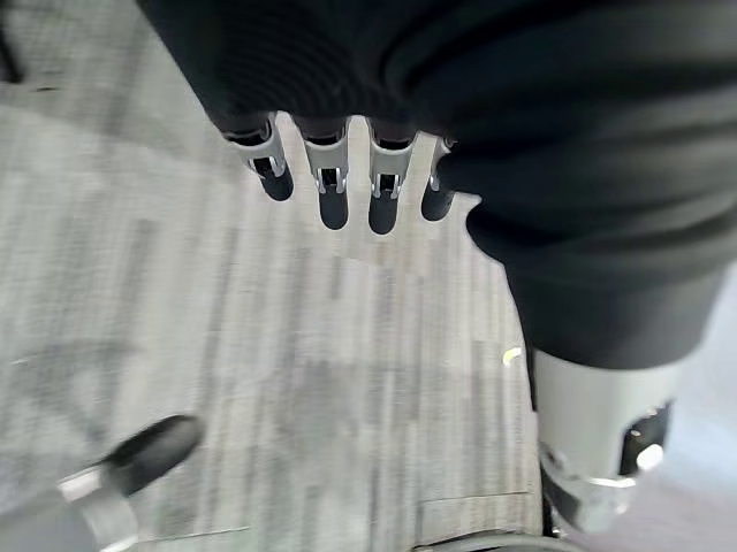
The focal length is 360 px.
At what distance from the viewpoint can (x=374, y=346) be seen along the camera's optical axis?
2.432 ft

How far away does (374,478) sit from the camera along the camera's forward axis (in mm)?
693

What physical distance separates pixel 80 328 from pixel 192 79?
1.911ft

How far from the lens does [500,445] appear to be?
0.861 m

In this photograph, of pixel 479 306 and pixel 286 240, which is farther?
pixel 479 306

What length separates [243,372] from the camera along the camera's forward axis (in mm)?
605

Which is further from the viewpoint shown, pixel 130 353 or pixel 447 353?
pixel 447 353

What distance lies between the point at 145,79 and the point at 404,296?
0.609 metres

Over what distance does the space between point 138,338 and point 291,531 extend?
39.6cm

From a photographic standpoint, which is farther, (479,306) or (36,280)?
(479,306)

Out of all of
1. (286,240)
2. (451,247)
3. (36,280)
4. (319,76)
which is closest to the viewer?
(319,76)

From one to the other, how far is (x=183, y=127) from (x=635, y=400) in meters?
0.744

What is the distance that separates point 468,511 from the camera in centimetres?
78.8

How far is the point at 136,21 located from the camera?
0.613 metres

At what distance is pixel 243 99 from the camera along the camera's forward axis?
3.01 inches

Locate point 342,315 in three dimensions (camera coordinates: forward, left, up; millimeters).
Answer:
(715, 68, -37)

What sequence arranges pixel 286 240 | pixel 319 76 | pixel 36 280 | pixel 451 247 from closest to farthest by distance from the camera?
pixel 319 76 → pixel 36 280 → pixel 286 240 → pixel 451 247

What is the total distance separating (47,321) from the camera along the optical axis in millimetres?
493

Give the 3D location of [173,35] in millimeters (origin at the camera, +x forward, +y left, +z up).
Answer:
(66, 37, 48)

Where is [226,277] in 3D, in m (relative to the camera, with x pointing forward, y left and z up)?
(0.618, 0.258, 0.033)

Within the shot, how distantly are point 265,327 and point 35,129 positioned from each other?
1.442 feet

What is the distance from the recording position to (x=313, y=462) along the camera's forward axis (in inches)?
25.10

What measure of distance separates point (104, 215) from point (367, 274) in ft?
1.487
